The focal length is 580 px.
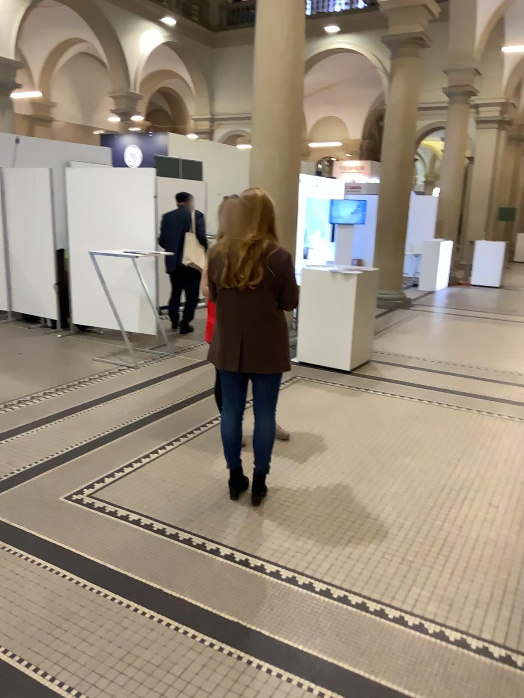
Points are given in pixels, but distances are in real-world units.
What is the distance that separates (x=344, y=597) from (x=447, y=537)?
75 centimetres

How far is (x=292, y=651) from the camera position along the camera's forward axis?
6.89 feet

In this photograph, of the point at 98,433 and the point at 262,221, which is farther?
the point at 98,433

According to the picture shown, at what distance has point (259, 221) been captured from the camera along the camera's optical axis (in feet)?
9.38

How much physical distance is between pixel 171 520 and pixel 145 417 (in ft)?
4.91

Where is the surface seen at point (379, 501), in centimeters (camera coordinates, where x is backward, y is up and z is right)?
(-322, -86, 64)

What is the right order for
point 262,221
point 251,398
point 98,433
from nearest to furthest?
point 262,221, point 251,398, point 98,433

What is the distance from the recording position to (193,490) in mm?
3240

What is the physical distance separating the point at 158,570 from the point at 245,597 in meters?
0.42

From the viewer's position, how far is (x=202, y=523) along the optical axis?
9.57 feet

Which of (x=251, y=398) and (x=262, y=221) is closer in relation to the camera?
(x=262, y=221)

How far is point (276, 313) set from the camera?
2.92 meters

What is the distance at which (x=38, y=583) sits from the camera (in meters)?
2.44

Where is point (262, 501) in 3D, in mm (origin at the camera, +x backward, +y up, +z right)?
(-3143, -838, -6)

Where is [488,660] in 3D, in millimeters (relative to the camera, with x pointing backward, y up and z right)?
(-2107, -1136, 817)

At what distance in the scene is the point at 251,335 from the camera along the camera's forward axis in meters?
2.91

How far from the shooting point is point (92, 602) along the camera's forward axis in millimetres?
2336

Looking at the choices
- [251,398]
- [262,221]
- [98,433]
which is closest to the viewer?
[262,221]

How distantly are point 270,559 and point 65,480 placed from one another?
54.1 inches

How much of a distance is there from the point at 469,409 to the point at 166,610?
331 cm

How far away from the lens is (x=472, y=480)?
11.5ft

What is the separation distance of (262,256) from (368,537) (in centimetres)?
148
